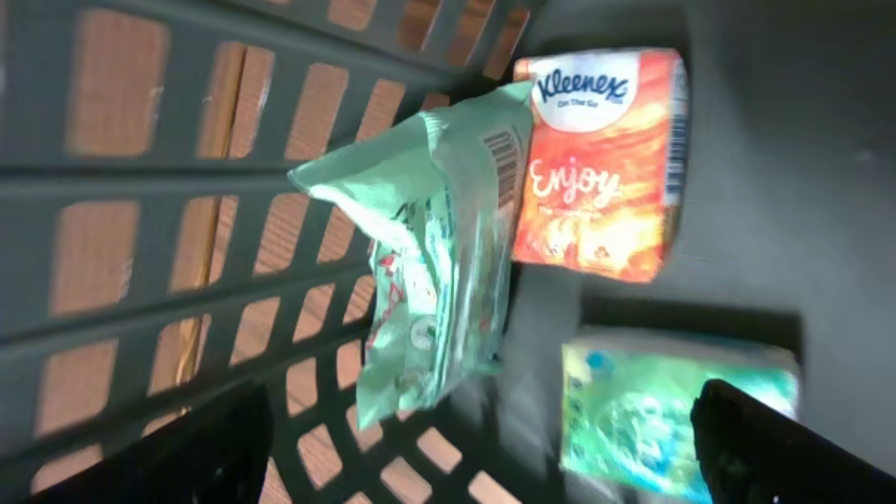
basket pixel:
(846, 193)
